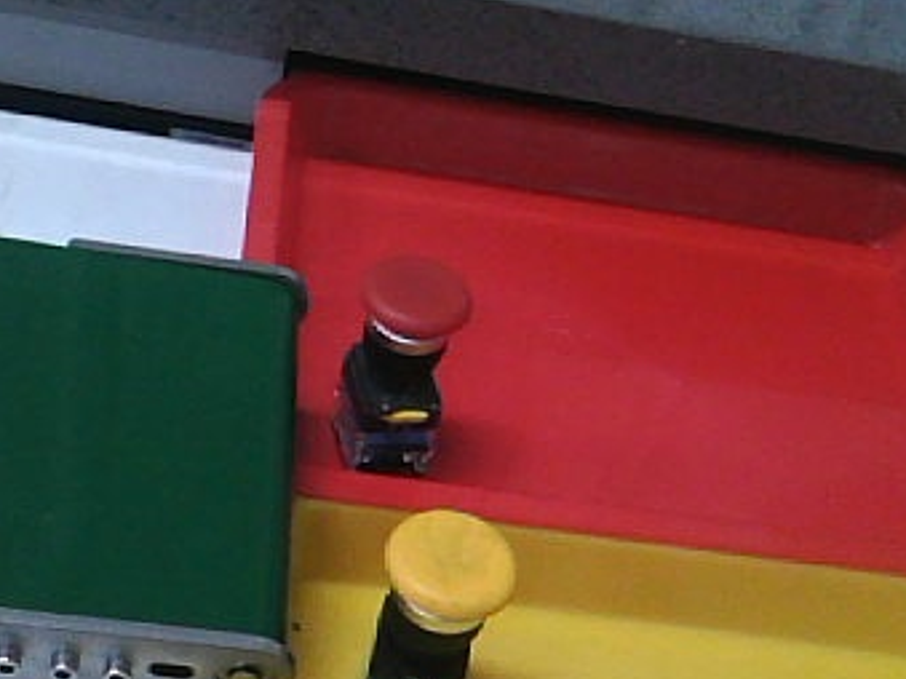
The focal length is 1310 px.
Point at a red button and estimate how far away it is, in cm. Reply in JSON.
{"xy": [415, 295], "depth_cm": 43.4}
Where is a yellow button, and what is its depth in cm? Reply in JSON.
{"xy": [450, 557], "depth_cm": 36.4}
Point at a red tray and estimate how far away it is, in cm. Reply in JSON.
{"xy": [736, 343], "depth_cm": 56.8}
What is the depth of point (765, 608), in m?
0.455
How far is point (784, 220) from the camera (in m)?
0.618
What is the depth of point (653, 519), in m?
0.447
